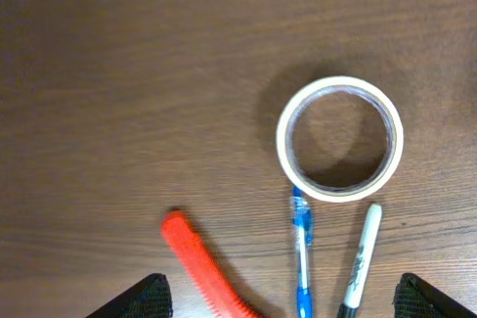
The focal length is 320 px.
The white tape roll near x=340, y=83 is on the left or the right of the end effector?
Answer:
Right, I think.
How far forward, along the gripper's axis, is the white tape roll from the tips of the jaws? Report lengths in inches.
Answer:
Estimated 6.7 in.
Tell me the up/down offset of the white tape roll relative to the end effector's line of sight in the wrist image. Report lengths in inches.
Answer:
It's 1.2 in up.
